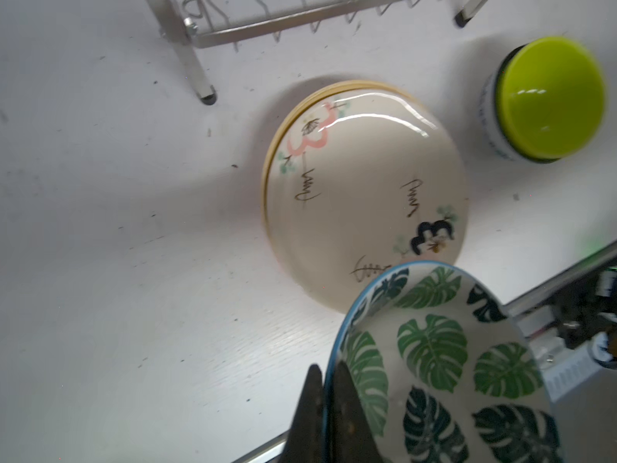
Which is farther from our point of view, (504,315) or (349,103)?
(349,103)

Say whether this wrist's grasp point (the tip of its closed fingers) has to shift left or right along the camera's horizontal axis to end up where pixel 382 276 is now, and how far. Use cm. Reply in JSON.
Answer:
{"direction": "right", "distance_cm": 3.0}

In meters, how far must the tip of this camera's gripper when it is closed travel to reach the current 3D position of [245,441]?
0.230

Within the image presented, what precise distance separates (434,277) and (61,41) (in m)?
0.347

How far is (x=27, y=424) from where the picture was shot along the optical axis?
23.6 centimetres

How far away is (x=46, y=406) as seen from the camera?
238mm

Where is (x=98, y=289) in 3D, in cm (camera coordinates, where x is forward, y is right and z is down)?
(24.3, -18.3, 4.7)

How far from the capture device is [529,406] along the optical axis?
12.8 cm

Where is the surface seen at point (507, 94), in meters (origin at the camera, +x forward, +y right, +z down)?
(0.235, 0.193, -0.124)

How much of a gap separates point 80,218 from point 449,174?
1.122 ft

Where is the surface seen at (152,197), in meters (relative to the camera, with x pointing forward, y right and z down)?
(0.249, -0.142, -0.030)

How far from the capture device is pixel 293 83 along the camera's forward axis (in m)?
0.267

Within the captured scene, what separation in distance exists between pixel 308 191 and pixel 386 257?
9.8cm

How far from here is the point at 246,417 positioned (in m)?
0.263

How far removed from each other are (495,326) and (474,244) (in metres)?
0.194

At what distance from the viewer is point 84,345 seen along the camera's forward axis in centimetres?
24.2

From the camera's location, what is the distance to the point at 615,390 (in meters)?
0.335

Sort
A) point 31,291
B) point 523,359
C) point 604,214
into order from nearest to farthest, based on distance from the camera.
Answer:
point 523,359
point 31,291
point 604,214

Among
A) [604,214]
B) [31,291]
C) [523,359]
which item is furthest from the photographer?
[604,214]

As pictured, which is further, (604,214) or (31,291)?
(604,214)

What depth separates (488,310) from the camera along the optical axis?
14.0 cm

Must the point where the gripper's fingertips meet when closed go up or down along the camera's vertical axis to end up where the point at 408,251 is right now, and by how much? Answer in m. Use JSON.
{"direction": "up", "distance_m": 0.030}

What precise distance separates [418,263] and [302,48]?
0.807ft

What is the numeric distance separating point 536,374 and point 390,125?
0.208 meters

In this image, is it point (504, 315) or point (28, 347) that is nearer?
point (504, 315)

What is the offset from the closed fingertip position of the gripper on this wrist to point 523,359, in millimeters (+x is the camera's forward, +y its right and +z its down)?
(37, 109, 15)

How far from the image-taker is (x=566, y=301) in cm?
31.4
